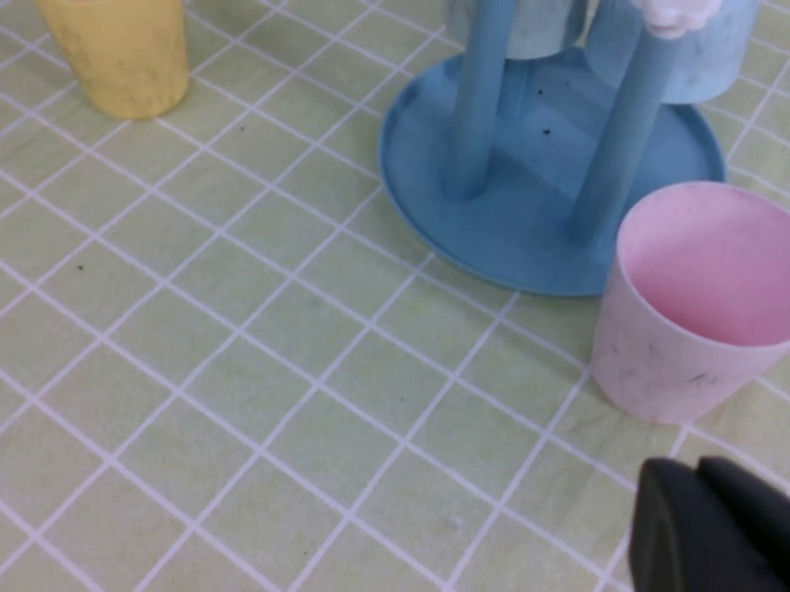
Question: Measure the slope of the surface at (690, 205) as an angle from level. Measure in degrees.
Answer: 79°.

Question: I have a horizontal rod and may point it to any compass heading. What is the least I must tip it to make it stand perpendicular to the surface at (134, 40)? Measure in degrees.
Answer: 4°.

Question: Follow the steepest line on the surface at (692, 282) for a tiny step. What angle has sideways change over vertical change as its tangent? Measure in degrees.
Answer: 9°.

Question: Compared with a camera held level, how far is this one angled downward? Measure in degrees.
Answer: 56°.

